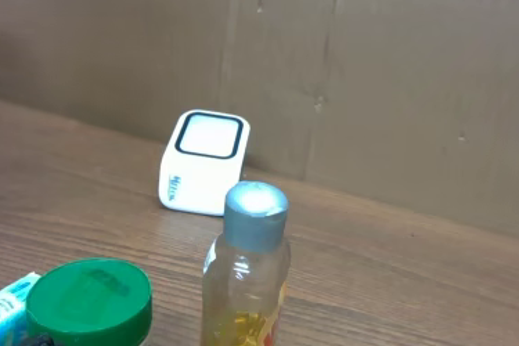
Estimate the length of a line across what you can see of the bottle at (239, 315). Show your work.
Physical size ≈ 3.7 cm
Edge pixels: (204, 310), (275, 321)
Size in the image = √((275 − 204)² + (321 − 310)²) = 72 px
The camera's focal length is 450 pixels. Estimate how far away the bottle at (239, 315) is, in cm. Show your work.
Depth = focal length × physical size ÷ size in the image = 450 × 3.7 ÷ 72 = 23.1 cm
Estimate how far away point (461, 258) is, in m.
0.527
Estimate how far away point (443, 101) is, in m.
0.567
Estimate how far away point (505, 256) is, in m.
0.544
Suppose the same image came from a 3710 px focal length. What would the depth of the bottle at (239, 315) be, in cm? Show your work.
Depth = focal length × physical size ÷ size in the image = 3710 × 3.7 ÷ 72 = 190.7 cm
